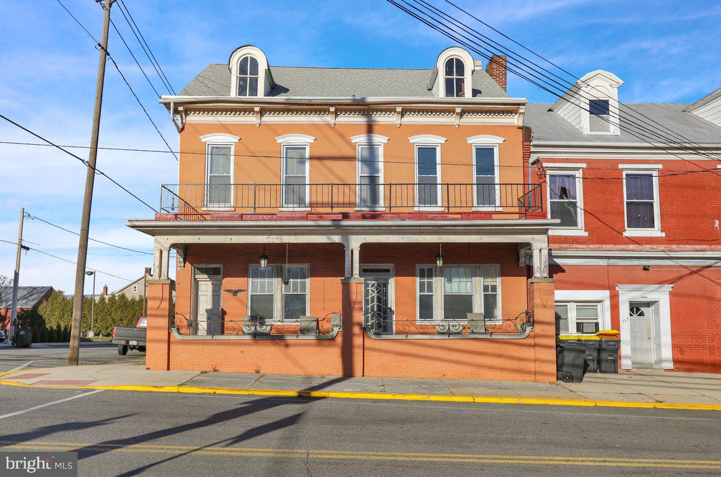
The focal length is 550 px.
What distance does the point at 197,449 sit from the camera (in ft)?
23.6

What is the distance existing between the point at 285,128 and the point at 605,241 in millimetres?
10816

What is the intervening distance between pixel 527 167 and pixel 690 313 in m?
6.86

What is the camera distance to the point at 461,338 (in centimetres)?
1457

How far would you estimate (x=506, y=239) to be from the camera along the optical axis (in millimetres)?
15195

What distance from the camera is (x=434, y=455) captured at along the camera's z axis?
7312 millimetres

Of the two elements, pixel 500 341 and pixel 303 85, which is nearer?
pixel 500 341

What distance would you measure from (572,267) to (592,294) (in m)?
1.05

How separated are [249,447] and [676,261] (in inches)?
609

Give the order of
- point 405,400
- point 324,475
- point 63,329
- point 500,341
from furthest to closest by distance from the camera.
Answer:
1. point 63,329
2. point 500,341
3. point 405,400
4. point 324,475

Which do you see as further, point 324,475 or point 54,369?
point 54,369

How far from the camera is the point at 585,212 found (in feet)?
57.9

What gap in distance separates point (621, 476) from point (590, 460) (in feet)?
2.24

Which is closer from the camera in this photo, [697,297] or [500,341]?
[500,341]

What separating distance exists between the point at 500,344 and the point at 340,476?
9.16 metres

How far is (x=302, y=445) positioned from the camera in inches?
297

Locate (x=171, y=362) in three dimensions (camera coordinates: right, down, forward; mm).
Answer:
(-4988, 3275, 14453)

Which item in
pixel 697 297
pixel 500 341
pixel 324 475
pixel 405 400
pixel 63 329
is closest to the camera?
pixel 324 475

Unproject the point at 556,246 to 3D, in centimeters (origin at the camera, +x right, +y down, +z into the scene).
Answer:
(618, 26, 1730)

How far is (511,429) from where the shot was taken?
8.92m

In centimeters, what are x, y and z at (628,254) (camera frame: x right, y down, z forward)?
(844, 50, 1727)

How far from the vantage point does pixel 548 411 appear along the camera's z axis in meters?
10.7

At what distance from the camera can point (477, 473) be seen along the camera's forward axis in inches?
259
